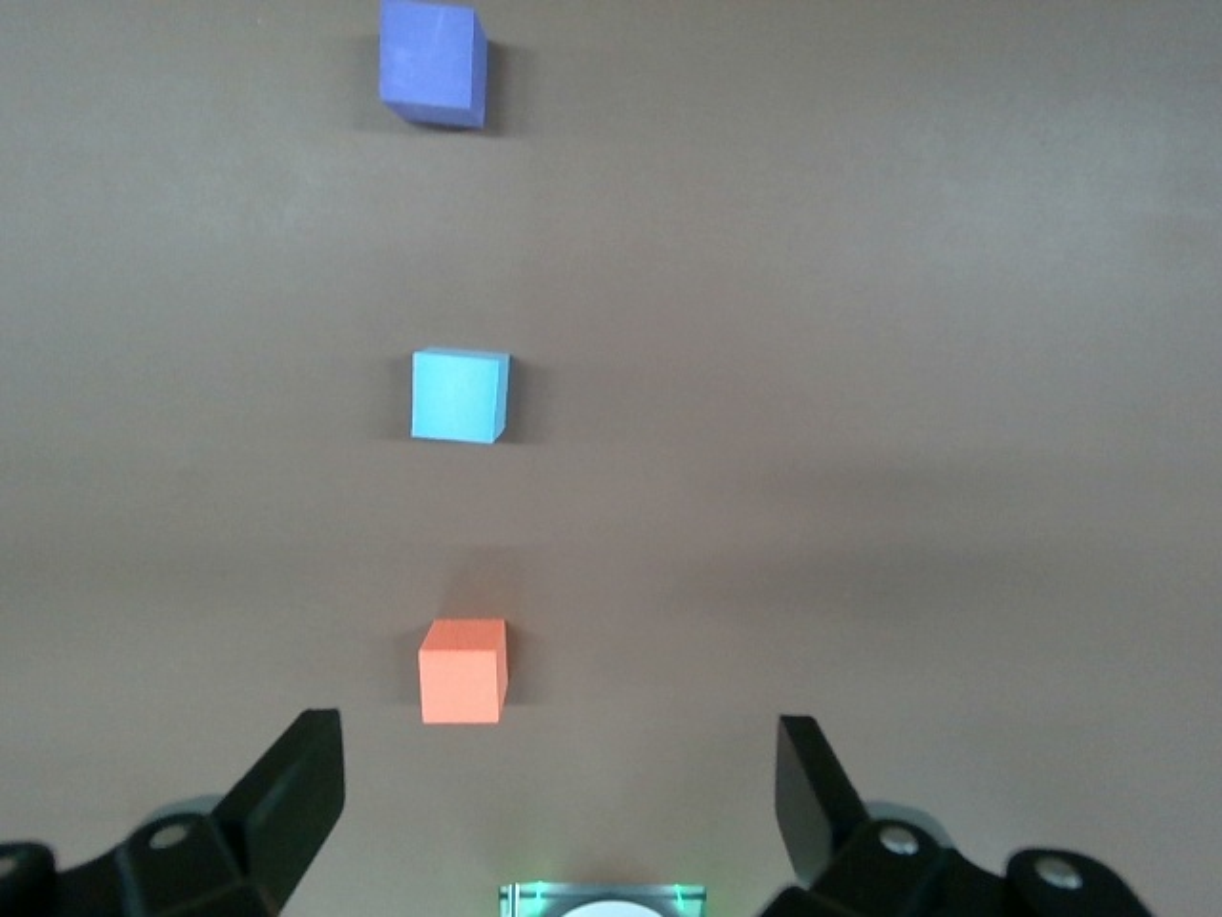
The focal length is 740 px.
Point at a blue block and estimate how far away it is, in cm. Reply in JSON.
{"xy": [461, 396], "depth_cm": 52.5}
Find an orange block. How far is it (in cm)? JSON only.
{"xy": [461, 673], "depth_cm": 57.5}
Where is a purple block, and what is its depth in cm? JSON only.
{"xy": [430, 63], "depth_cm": 47.6}
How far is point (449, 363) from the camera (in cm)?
52.0
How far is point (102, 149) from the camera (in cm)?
53.5
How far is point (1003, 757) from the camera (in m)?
0.674
